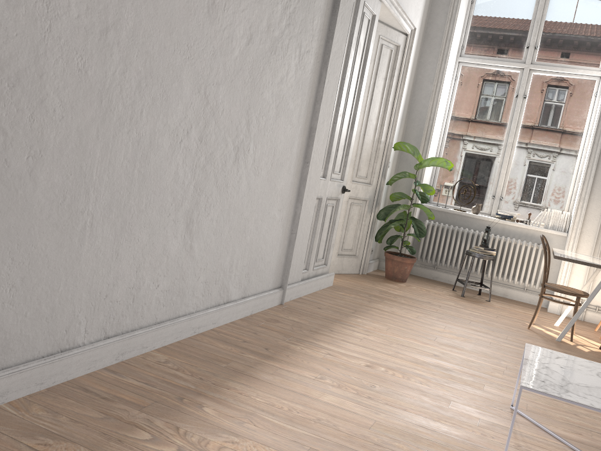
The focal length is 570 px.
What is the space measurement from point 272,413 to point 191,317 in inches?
40.3

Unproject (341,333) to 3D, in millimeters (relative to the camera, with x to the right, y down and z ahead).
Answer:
(304, 790, 4169)

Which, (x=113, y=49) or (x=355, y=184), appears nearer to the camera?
(x=113, y=49)

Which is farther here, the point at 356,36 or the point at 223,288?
the point at 356,36

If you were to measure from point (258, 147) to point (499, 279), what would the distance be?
170 inches

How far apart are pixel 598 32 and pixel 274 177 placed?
5.02 meters

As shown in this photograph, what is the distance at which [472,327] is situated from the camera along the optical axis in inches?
201

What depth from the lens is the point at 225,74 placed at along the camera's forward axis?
10.8 ft

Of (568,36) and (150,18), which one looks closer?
(150,18)

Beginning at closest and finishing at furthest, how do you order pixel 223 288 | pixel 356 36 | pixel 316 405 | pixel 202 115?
1. pixel 316 405
2. pixel 202 115
3. pixel 223 288
4. pixel 356 36

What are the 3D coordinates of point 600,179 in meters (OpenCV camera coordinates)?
(3.39, -0.52, 6.39)

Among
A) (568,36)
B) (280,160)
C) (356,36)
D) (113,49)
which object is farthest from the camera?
(568,36)

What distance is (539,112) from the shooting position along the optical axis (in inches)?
279

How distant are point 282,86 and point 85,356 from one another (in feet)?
7.25

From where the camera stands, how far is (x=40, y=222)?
230cm

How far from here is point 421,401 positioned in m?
3.13

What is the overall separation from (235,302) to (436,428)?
66.1 inches

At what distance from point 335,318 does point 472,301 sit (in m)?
2.49

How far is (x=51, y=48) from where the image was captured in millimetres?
2177

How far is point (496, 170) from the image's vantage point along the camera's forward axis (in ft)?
24.0

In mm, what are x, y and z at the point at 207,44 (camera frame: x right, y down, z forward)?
(-499, -966, 3065)

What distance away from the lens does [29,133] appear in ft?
7.11

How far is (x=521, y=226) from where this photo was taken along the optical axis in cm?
692
